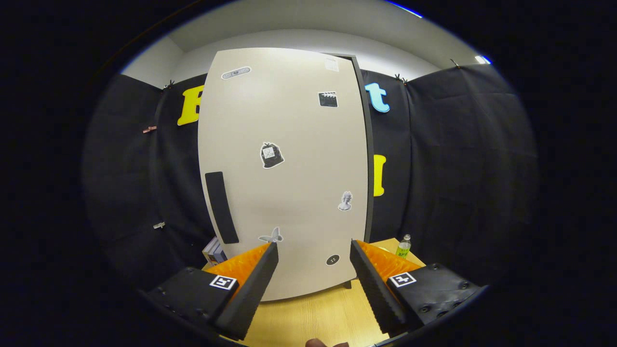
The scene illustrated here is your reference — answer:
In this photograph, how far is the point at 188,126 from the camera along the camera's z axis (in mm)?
629

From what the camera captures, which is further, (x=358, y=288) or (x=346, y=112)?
(x=358, y=288)

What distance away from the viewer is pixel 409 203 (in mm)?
957

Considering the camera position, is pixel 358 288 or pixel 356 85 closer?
pixel 356 85

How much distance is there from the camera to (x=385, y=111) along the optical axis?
2.730ft

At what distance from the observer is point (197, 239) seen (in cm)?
70.5

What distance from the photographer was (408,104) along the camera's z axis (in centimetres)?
86.3

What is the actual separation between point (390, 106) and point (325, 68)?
81.1 centimetres

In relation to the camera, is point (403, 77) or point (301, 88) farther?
point (403, 77)

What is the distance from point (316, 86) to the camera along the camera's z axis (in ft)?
0.848

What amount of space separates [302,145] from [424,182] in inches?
37.27

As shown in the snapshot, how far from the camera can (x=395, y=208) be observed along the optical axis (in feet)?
3.186

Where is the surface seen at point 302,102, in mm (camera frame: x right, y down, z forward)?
(-17, -161, 255)

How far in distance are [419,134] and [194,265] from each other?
5.988ft

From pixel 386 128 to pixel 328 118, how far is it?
2.507ft

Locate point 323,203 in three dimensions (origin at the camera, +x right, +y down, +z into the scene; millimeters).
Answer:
(22, 51, 300)

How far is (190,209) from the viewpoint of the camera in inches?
27.12

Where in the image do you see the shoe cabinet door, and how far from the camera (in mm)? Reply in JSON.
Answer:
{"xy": [284, 168], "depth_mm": 261}
